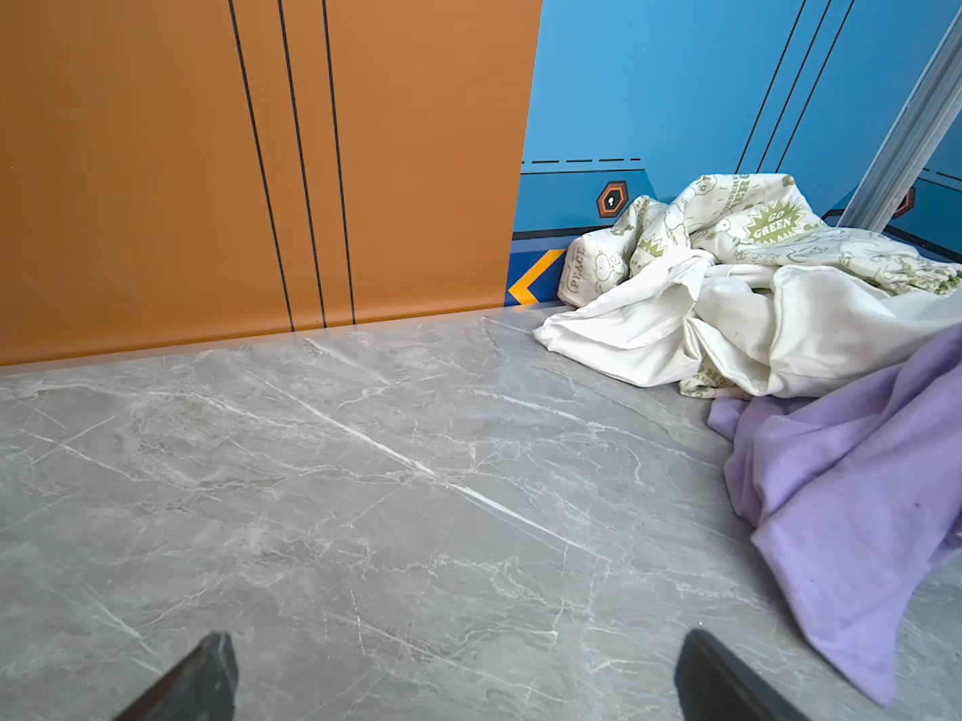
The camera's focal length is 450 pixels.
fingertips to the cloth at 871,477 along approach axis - 17.6 centimeters
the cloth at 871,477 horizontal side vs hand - Right
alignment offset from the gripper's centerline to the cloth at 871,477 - Right 26.8 centimeters and down 8.7 centimeters
